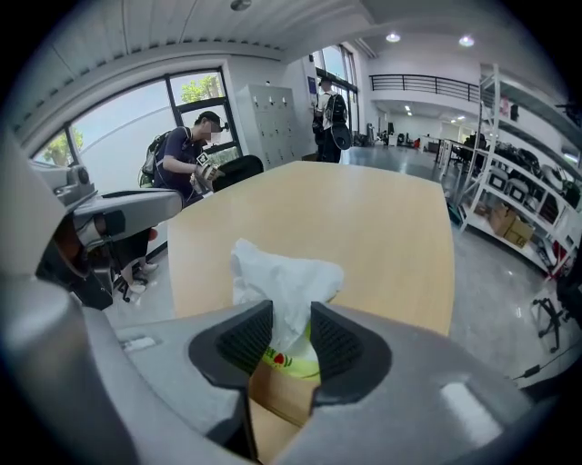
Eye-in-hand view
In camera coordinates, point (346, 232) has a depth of 29.3cm.
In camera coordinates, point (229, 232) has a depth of 36.6cm.
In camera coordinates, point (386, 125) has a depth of 460.8cm.
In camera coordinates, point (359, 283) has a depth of 19.7cm.
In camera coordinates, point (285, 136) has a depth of 202.3cm.
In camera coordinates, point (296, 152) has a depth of 232.7cm.
